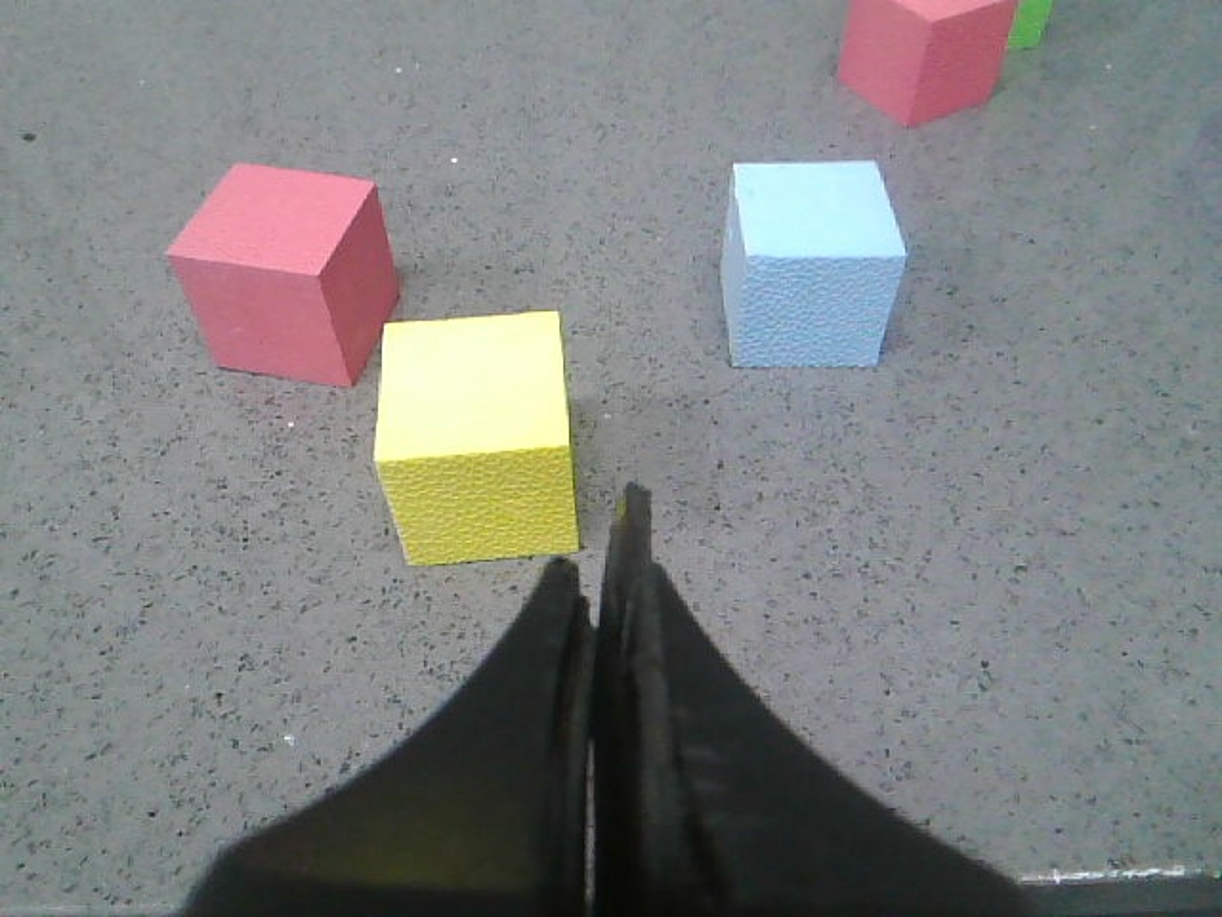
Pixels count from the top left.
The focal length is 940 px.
Is the 70mm finger gap wide enough to fit the block located at (x=281, y=262)? Answer in JSON.
Answer: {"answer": false}
Going by the photo, to move the block located at (x=281, y=262) to where the red cube located at (x=923, y=58) is, would you go right or left? Answer in JSON.
Answer: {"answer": "right"}
Image-space vertical direction needed to move the block located at (x=281, y=262) onto the red cube located at (x=923, y=58): up or down? Answer in JSON.
Answer: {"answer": "up"}
